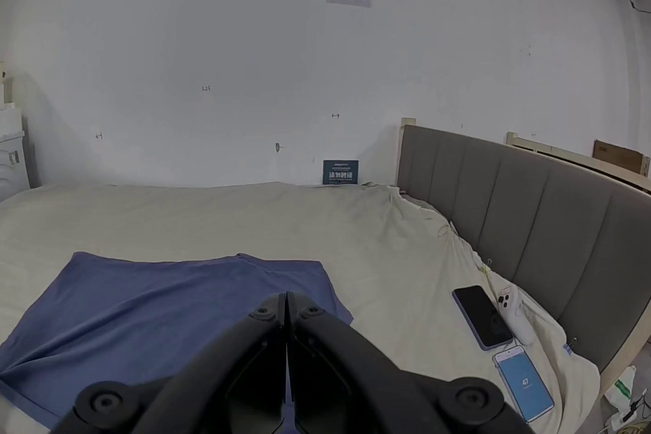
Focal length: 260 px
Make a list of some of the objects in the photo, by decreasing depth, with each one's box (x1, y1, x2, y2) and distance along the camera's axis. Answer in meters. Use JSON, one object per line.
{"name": "dark blue sign", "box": [322, 160, 359, 184], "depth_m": 1.268}
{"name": "smartphone", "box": [452, 286, 514, 350], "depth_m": 0.342}

